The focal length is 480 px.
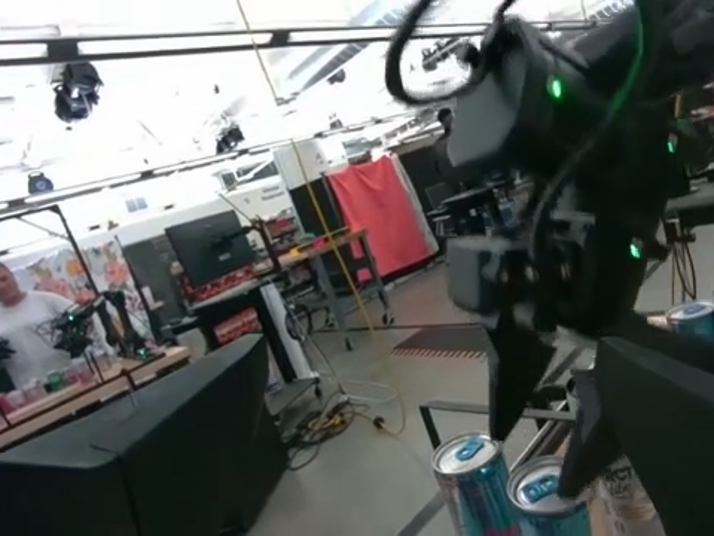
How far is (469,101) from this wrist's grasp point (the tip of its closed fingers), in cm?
18.0

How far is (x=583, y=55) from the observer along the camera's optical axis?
253 mm

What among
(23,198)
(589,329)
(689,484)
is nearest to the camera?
(689,484)

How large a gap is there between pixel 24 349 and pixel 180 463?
3.220m

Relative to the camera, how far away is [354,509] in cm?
210.4

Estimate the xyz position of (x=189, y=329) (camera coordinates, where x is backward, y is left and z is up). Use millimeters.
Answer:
(-3469, 1172, -436)

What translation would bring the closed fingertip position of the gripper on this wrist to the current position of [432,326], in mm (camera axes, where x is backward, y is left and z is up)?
(-4062, -642, -493)

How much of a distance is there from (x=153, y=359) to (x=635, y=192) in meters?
2.800

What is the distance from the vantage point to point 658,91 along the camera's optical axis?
0.791ft

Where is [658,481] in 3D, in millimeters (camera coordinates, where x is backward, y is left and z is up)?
(-82, -54, -38)

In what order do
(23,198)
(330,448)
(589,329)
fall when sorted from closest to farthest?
(589,329) → (330,448) → (23,198)

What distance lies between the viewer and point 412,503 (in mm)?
1978

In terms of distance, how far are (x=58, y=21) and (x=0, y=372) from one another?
212.9 centimetres

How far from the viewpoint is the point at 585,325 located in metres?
0.244

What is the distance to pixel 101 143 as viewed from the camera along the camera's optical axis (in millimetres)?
4610

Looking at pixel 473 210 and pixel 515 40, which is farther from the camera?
pixel 473 210

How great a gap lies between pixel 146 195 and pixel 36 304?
2.235 m

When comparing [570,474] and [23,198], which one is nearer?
[570,474]

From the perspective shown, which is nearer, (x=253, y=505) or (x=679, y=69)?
(x=679, y=69)

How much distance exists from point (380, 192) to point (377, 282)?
1.051 metres

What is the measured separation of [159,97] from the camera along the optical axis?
4804mm

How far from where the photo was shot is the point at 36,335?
2.739m

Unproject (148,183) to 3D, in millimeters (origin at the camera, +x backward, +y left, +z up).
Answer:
(-4807, 2018, 814)

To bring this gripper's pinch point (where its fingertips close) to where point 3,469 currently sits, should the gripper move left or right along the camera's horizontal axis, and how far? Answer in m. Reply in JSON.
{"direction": "left", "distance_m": 0.049}

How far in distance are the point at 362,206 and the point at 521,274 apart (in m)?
5.103

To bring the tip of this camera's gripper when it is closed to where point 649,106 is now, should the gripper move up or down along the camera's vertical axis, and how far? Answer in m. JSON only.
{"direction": "up", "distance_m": 0.105}

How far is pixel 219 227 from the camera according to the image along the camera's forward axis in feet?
11.248
